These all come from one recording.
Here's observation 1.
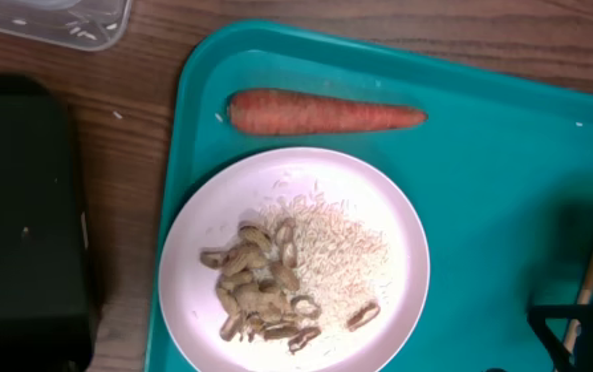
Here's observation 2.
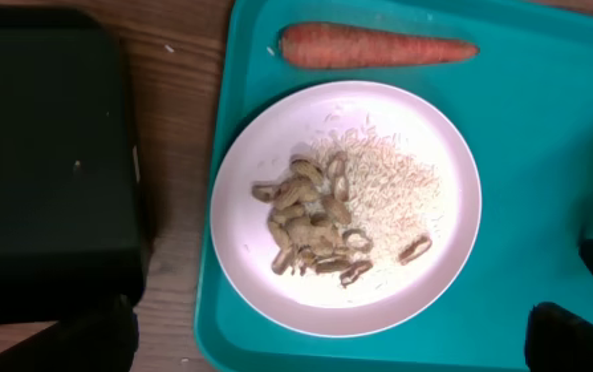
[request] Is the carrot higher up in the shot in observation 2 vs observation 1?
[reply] Yes.
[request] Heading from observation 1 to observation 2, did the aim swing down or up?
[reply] Down.
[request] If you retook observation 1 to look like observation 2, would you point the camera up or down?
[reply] Down.
